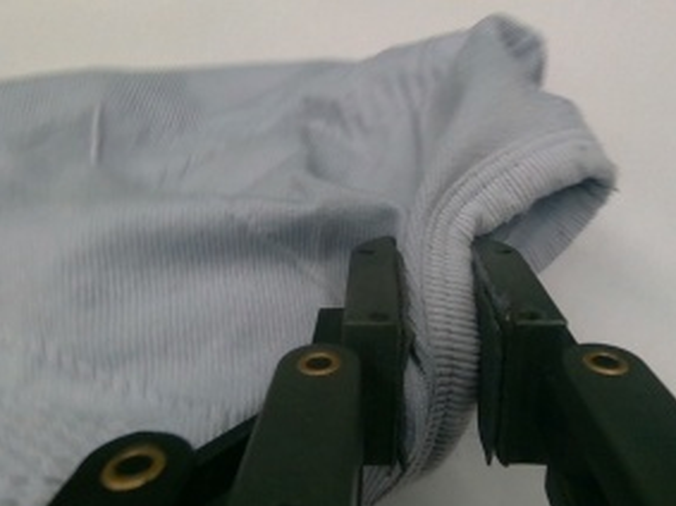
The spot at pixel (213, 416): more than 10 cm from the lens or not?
yep

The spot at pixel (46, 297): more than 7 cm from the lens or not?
yep

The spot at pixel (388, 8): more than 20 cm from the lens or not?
yep

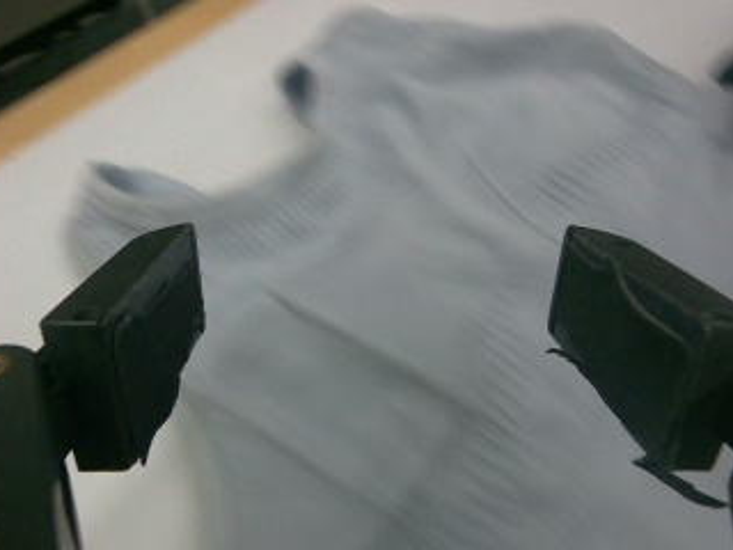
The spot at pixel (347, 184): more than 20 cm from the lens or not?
yep

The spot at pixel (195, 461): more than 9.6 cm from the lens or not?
yep

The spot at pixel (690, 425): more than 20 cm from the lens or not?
nope

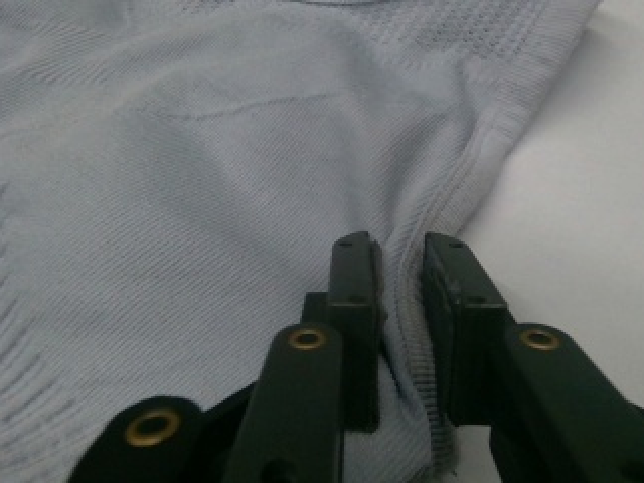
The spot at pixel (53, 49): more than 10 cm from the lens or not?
yep

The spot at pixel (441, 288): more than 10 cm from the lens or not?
nope

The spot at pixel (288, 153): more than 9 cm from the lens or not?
yep

